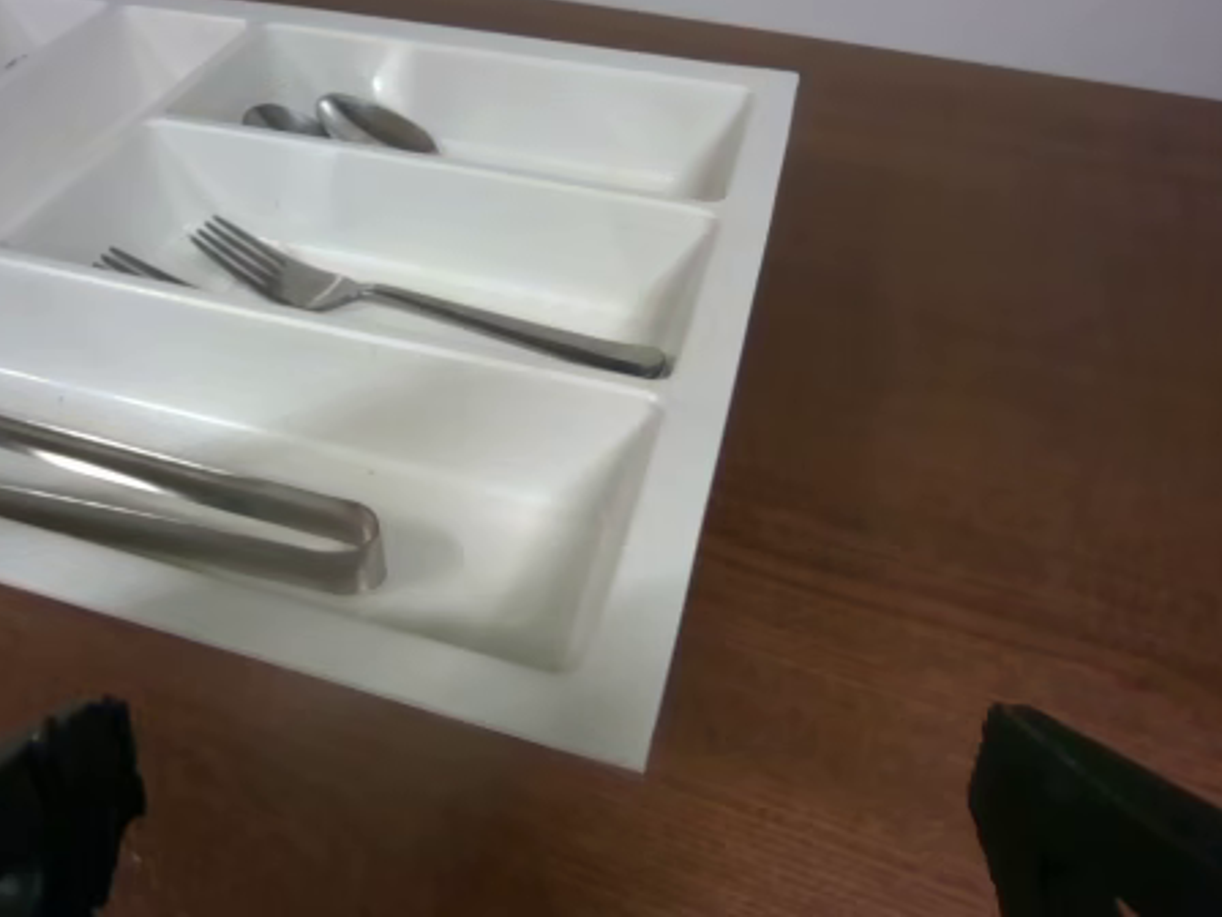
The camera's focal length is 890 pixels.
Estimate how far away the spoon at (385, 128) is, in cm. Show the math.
Actual span ≈ 5.6 cm
Endpoints: (318, 109), (436, 144)
Apparent span = sqrt((436 - 318)^2 + (144 - 109)^2) = 123 px
Distance = focal length * actual span / apparent span = 890 * 5.6 / 123 = 40.5 cm
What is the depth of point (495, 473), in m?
0.281
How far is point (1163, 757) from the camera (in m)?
0.229
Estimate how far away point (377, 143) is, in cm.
40.8
